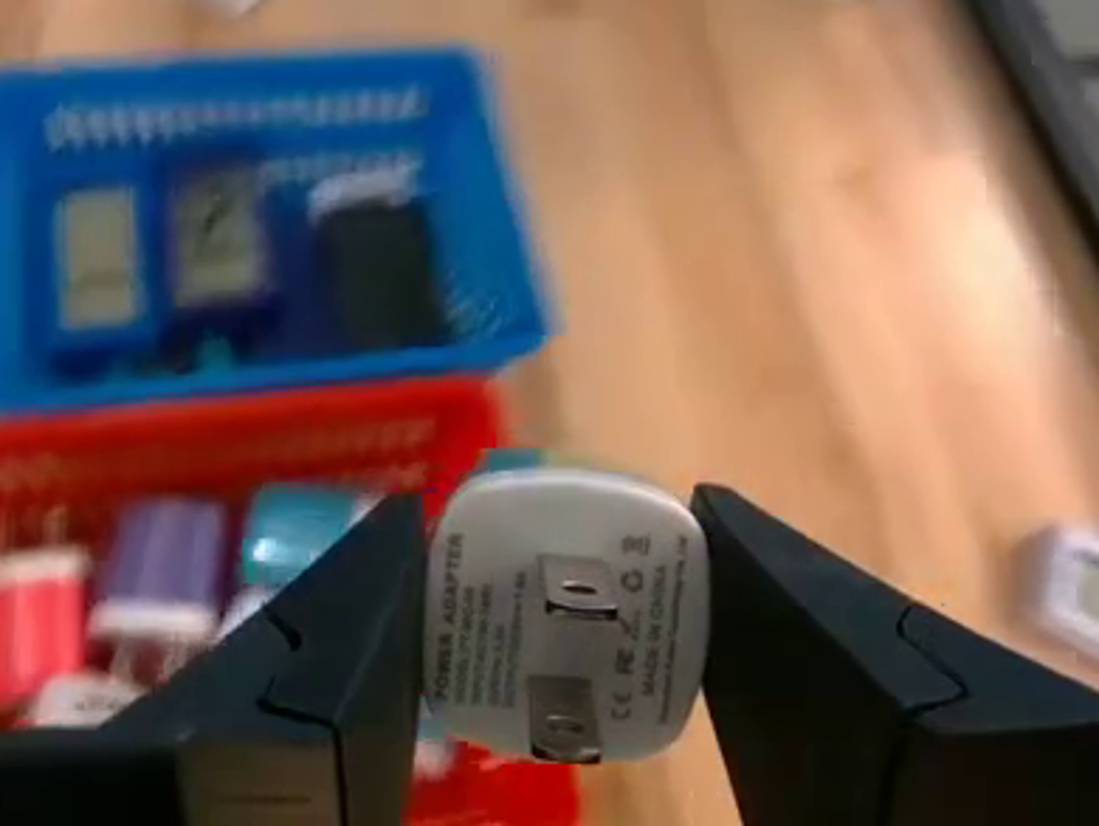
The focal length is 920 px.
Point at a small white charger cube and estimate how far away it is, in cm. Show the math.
Position in the image: (559, 621)
Edges: (566, 469), (566, 762)
Size in the image = 762 - 469 = 293 px
Actual size: about 3.0 cm
Distance = focal length * actual size / size in the image = 920 * 3.0 / 293 = 9.4 cm
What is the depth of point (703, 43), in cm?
39.8
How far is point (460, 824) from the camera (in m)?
0.208
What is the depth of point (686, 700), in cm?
9.5
